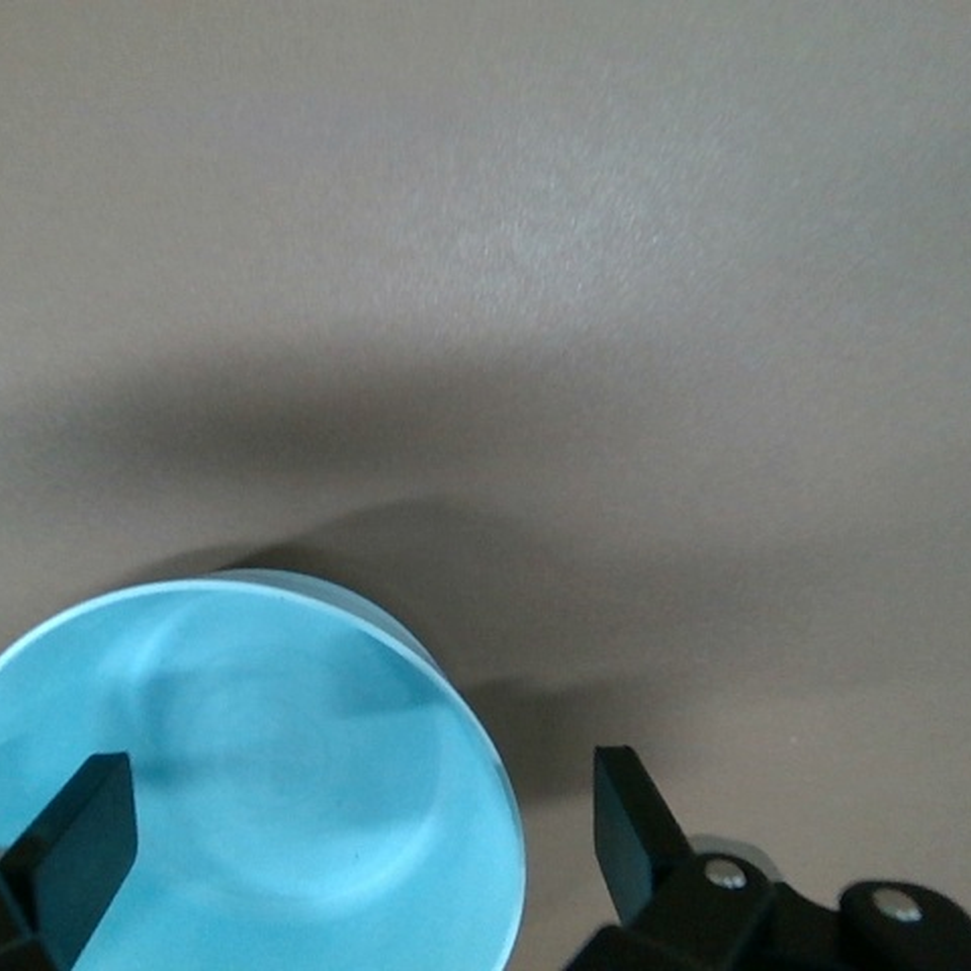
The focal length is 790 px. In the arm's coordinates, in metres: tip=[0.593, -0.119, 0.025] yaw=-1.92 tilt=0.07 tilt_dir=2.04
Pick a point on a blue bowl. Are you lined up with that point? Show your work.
Blue bowl: pixel (328, 820)
Spot straight below the gripper: (379, 706)
Gap right in the image: about -0.014 m
Gap up in the image: about -0.033 m
Image right, in the arm's axes = (cos(yaw), sin(yaw)) = (cos(-1.92), sin(-1.92)) = (-0.342, -0.940)
Image up, in the arm's axes = (-sin(yaw), cos(yaw)) = (0.940, -0.342)
Move = gap right * image right + gap up * image up = -0.014 * (-0.342, -0.940) + (-0.033) * (0.940, -0.342) = (-0.026, 0.024) m
New position = tip + move = (0.593, -0.119) + (-0.026, 0.024) = (0.567, -0.095) m
Length of the move = sqrt((-0.026)^2 + 0.024^2) = 0.035 m
Lined up (within 0.02 m)? 0.035 >= 0.02, so no
